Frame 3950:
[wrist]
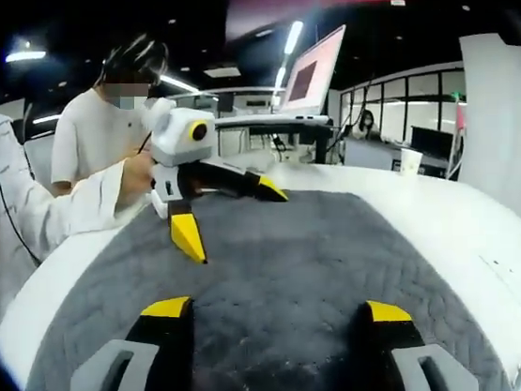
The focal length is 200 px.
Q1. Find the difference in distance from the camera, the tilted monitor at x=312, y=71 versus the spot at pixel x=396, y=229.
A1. 23.1 cm behind.

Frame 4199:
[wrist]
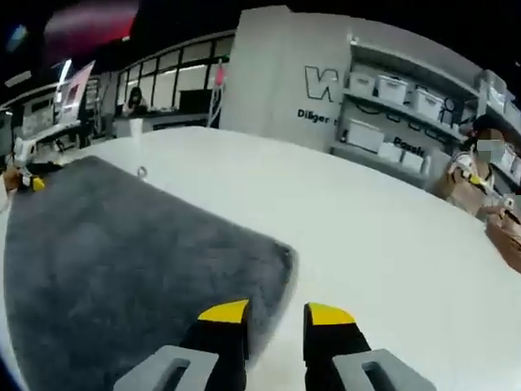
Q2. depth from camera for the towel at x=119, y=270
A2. About 15.2 cm from the camera.

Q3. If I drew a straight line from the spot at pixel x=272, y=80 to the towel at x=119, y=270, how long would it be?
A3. 282.5 cm

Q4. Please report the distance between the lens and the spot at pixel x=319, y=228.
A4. Somewhere near 28.0 cm.

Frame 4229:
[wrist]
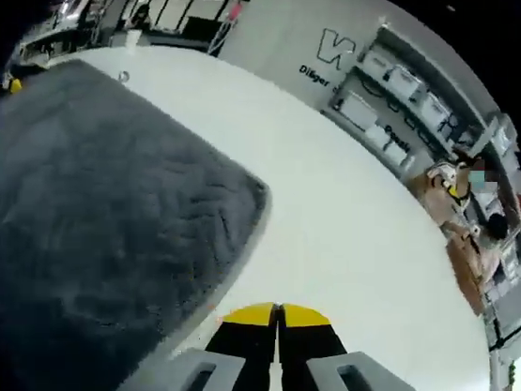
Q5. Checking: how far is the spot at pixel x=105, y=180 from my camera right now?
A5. The depth is 11.8 cm.

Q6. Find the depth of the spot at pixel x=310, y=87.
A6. It's roughly 220.3 cm from the lens.

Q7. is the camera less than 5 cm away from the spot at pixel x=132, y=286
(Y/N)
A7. N

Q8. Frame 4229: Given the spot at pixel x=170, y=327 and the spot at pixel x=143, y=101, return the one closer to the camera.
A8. Should be the spot at pixel x=170, y=327.

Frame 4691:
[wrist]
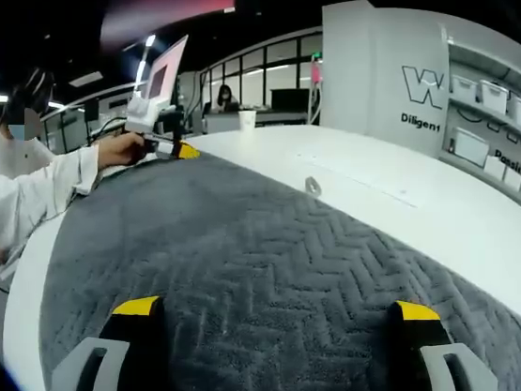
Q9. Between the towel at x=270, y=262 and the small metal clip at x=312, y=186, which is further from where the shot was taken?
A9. That would be the small metal clip.

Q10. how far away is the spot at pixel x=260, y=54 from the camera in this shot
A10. The camera is 384.8 cm from the spot at pixel x=260, y=54.

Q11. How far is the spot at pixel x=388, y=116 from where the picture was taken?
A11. About 196.5 cm.

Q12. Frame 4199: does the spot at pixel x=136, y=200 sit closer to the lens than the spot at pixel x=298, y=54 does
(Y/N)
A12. Y

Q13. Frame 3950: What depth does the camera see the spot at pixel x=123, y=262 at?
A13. I'd estimate 14.7 cm.

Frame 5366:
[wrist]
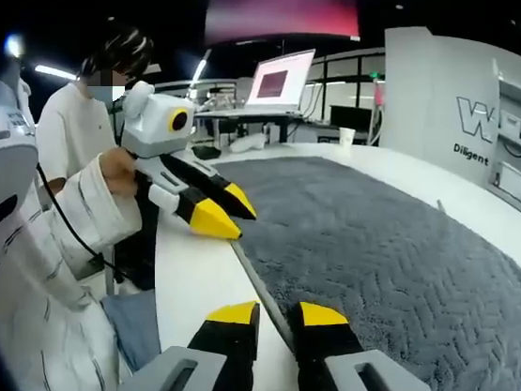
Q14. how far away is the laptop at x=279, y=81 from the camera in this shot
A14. It's 66.6 cm away.

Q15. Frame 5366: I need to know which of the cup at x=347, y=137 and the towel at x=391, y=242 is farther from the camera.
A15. That's the cup.

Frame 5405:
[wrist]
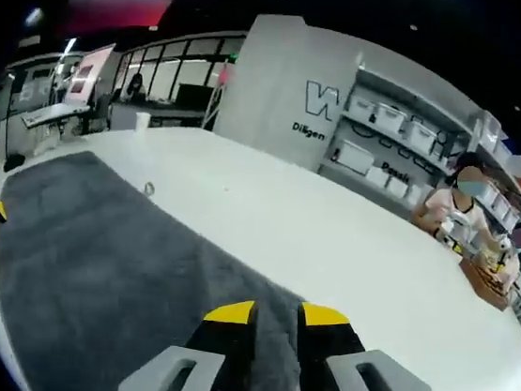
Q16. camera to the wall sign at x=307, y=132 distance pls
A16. About 251.3 cm.

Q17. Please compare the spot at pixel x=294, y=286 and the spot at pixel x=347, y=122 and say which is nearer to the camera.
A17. Closer: the spot at pixel x=294, y=286

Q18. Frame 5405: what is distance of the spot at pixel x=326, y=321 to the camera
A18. 7.9 cm.

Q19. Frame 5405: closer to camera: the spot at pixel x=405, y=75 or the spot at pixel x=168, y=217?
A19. The spot at pixel x=168, y=217 is closer to the camera.

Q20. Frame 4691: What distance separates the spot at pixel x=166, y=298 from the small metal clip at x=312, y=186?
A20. Roughly 22.0 cm.

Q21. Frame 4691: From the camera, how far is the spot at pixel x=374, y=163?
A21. The depth is 39.6 cm.

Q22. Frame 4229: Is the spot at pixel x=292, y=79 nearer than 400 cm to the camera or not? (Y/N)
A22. Y

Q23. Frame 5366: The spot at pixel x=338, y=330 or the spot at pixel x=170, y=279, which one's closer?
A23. The spot at pixel x=338, y=330 is the nearer one.

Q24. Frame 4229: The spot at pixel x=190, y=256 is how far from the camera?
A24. Estimated at 11.3 cm.

